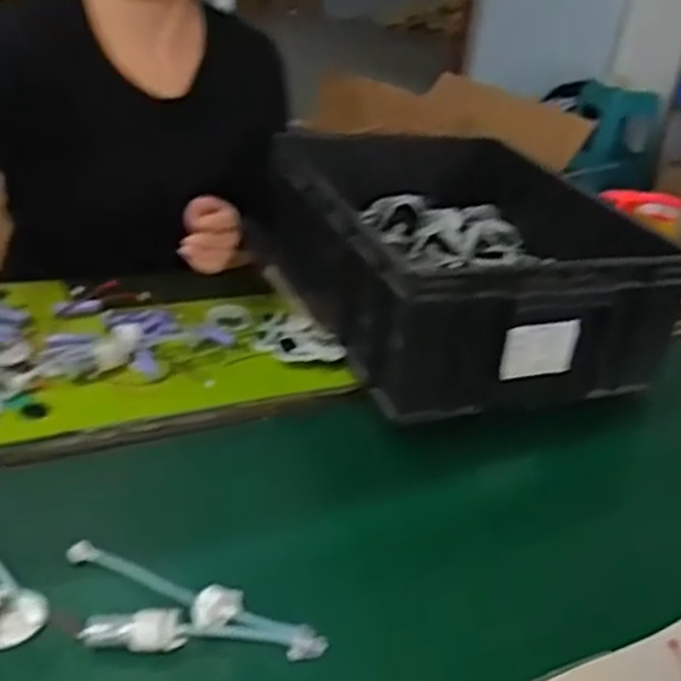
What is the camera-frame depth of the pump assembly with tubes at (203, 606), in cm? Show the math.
Edges: (65, 557), (328, 644)
True span across the line of sight ≈ 19.6 cm
Span in pixels = sqrt((328 - 65)^2 + (644 - 557)^2) = 277 px
Focal length ≈ 810 px
Depth = focal length * true span / span in pixels = 810 * 19.6 / 277 = 57.3 cm
